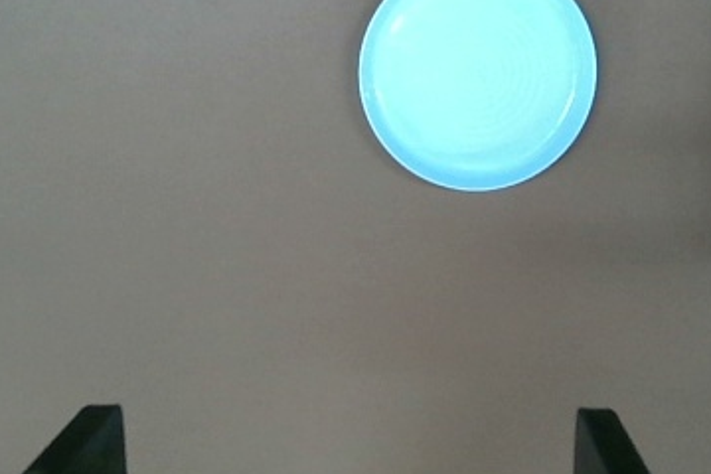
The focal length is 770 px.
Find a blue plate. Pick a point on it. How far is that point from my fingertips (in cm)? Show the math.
Where the fingertips would meet: at (349, 451), depth ≈ 16.4 cm
Blue plate: at (476, 72), depth ≈ 61.3 cm
Ahead = object depth - fingertip depth = 61.3 - 16.4 = 44.9 cm
Right of the fingertips ≈ 7.4 cm
Down from the fingertips ≈ -13.4 cm
Distance = √(ahead² + right² + down²) = √(44.9² + 7.4² + (-13.4)²) = 47.4 cm
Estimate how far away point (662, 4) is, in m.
0.605
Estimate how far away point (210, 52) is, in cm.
62.8
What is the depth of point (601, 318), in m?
0.646
